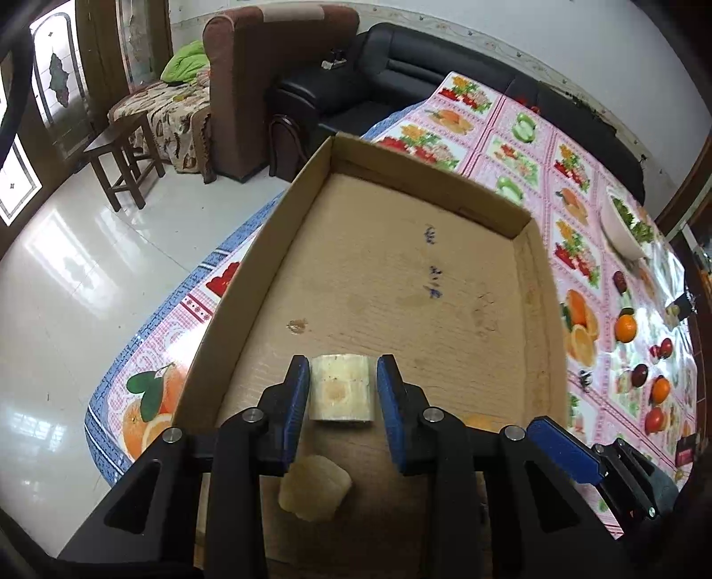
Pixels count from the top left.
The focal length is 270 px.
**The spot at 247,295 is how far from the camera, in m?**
0.141 meters

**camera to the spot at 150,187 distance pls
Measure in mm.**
1302 millimeters

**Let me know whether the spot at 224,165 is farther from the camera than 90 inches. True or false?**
False

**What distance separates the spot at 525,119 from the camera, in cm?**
35.5 centimeters

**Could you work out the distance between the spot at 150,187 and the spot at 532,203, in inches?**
72.4 inches

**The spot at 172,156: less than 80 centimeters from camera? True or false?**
False

